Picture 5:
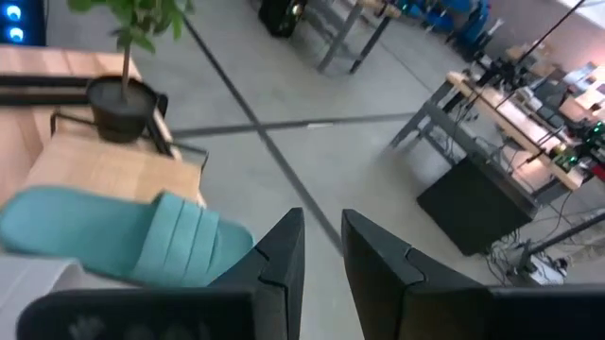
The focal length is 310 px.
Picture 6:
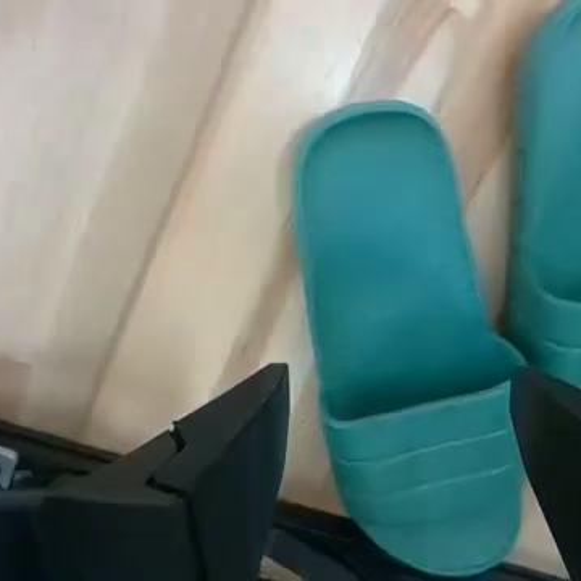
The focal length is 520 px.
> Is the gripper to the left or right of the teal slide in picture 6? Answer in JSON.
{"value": "left"}
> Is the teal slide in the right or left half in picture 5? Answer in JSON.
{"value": "left"}
